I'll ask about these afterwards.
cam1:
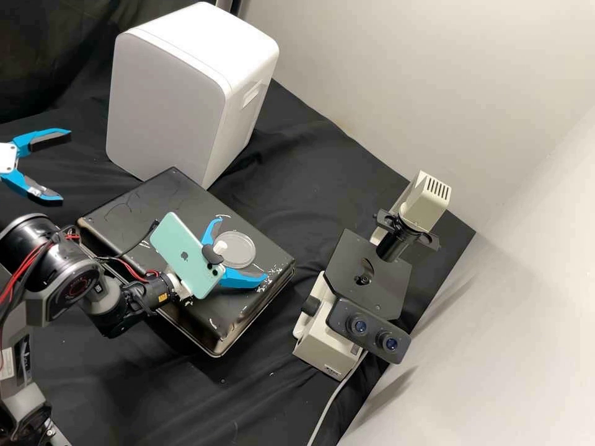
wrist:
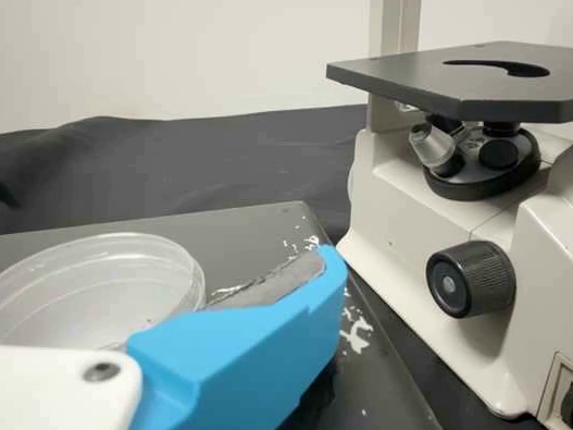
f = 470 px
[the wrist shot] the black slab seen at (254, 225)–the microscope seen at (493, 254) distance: 13 centimetres
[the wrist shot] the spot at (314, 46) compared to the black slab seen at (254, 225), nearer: the black slab seen at (254, 225)
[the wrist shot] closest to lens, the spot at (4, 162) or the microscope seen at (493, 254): the microscope seen at (493, 254)
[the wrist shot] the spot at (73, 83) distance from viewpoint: 105 centimetres
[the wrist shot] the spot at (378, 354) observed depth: 15 centimetres
